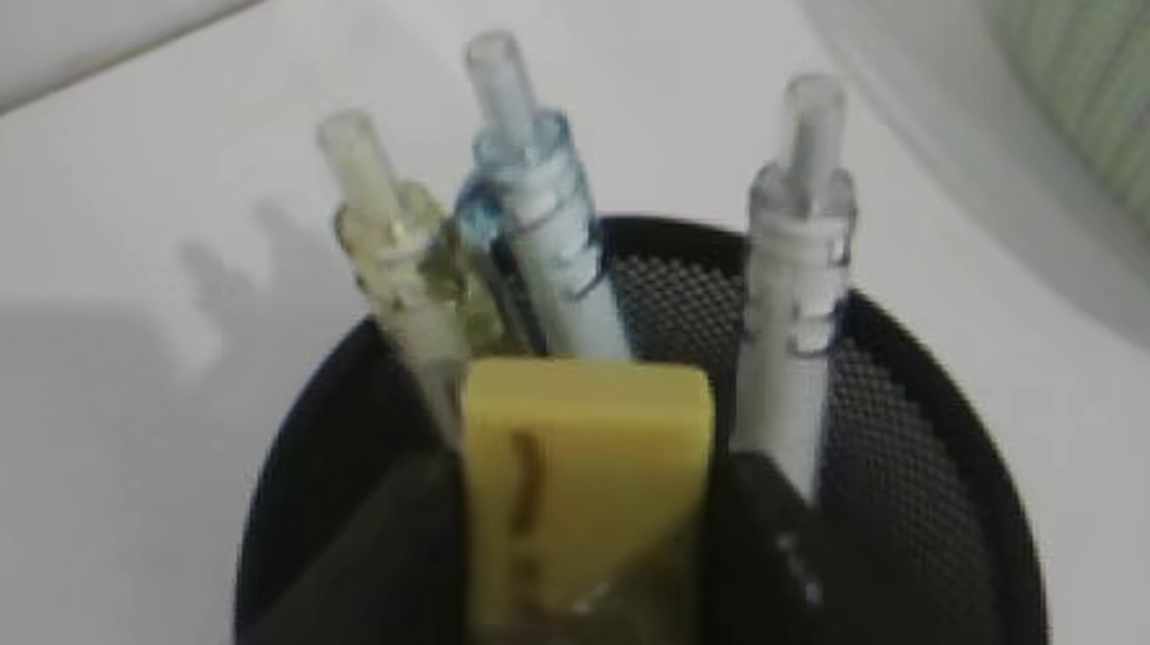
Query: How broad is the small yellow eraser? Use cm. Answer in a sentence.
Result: I'd put it at 1.9 cm.
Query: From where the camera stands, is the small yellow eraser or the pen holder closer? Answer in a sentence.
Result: The small yellow eraser is closer.
